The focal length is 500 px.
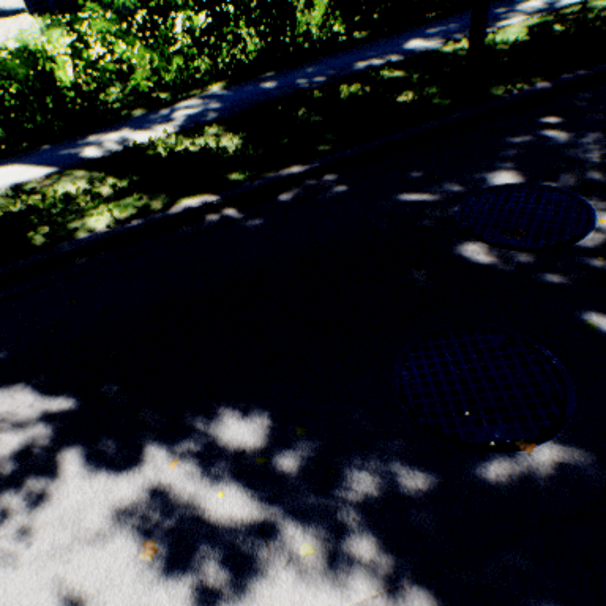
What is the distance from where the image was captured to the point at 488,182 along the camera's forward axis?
223 inches

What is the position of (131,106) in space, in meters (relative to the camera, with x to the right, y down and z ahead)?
(-2.99, -3.33, 8.62)

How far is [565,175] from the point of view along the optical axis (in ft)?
18.3

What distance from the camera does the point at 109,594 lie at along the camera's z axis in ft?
9.15

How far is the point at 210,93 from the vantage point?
827 centimetres

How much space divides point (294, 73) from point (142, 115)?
8.19 feet

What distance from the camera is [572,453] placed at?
3.30 m

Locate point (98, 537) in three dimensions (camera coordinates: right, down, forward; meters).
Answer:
(-1.35, 1.55, 3.06)

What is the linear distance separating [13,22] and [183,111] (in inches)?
453

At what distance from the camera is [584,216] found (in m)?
5.05

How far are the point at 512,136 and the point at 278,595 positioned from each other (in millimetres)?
5569

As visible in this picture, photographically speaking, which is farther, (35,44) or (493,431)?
(35,44)

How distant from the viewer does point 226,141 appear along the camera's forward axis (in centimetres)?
691

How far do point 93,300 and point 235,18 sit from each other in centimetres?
556

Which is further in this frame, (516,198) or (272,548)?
(516,198)

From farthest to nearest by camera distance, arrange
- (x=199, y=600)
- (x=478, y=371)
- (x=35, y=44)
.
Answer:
(x=35, y=44) → (x=478, y=371) → (x=199, y=600)

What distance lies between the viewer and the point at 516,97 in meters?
6.75

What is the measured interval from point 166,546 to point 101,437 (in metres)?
1.07

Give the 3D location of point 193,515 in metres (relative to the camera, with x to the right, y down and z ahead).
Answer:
(-0.73, 1.40, 3.13)

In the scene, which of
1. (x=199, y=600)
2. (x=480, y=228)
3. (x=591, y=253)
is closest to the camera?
(x=199, y=600)

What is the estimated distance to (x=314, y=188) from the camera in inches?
236

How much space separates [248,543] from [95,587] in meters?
0.98

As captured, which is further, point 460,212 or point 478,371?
point 460,212
